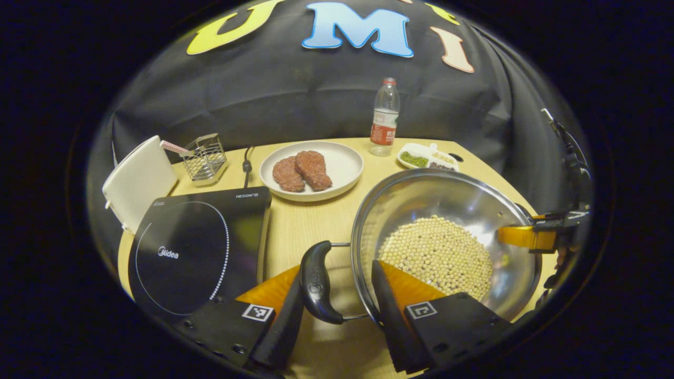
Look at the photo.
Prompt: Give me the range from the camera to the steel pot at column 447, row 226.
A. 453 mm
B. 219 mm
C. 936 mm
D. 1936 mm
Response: B

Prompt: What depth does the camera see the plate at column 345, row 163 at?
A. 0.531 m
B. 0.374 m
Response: B

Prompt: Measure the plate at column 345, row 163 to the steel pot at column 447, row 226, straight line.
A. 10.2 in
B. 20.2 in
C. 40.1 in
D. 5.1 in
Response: A

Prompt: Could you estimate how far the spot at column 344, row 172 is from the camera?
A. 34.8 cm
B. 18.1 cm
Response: A

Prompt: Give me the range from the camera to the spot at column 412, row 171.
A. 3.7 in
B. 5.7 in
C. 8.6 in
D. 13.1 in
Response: C

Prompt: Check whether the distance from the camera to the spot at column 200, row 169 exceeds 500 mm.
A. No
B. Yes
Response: A

